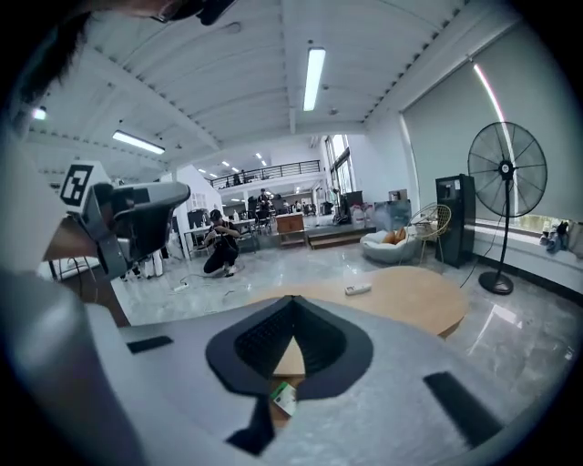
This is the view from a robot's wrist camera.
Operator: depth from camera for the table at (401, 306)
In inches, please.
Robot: Approx. 15.9 in
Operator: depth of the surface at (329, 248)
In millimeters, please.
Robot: Approx. 2774 mm
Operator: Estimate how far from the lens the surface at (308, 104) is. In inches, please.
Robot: Approx. 68.6 in
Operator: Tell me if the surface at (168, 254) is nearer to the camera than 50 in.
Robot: No
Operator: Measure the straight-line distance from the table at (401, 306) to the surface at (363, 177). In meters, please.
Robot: Approx. 4.143 m
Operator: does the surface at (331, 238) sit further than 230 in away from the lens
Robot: No
